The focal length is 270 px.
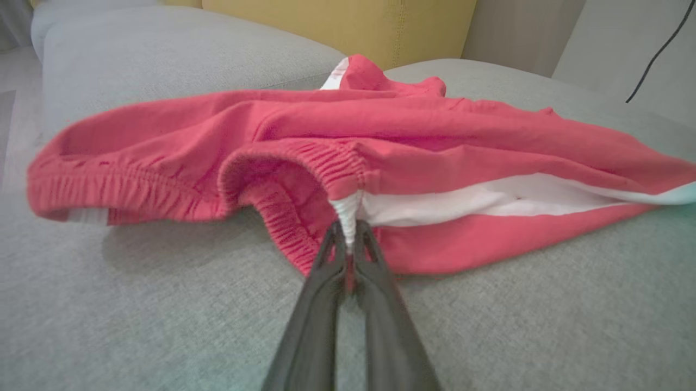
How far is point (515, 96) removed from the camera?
1.112ft

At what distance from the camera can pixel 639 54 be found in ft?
2.116

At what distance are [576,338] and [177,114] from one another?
221 millimetres

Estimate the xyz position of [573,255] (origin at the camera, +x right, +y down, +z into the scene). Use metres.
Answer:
(0.124, 0.026, 0.142)

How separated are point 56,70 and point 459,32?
2.784 feet

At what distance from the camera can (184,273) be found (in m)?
0.120

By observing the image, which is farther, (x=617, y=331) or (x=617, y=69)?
(x=617, y=69)

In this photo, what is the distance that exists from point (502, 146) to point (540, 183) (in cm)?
3.2

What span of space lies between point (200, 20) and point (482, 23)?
73.9cm

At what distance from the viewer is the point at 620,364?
0.107 metres

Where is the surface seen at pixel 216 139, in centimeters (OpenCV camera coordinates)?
(-6.3, -3.3, 12.7)

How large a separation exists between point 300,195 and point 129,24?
862 millimetres

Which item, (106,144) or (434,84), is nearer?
(106,144)

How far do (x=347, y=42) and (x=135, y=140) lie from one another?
1.999 ft

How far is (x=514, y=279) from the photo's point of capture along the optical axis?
0.128 metres

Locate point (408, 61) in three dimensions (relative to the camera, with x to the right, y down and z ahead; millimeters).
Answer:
(134, -327, 587)

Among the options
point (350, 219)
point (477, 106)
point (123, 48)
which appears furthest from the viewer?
point (123, 48)

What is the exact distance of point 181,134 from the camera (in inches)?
5.13

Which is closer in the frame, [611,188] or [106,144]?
[106,144]

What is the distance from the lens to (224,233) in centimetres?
13.8

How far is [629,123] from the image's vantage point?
30.3 cm

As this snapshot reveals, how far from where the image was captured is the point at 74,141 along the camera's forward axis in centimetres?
11.9

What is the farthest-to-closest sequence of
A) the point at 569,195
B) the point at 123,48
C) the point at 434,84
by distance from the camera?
1. the point at 123,48
2. the point at 434,84
3. the point at 569,195
